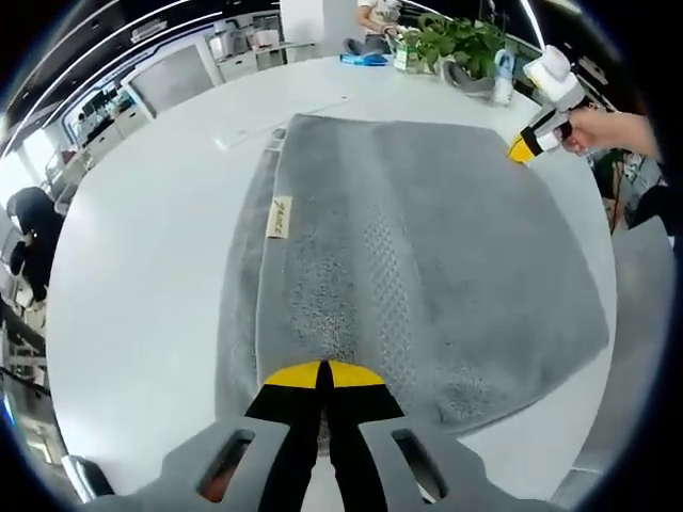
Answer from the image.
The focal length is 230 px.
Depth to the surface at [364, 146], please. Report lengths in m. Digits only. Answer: 0.216
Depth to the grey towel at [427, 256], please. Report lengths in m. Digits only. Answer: 0.149
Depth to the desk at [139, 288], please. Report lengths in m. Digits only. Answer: 0.152
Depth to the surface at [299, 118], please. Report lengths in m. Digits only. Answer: 0.262
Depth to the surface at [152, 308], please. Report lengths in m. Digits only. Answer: 0.142
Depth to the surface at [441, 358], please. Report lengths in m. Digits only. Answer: 0.112
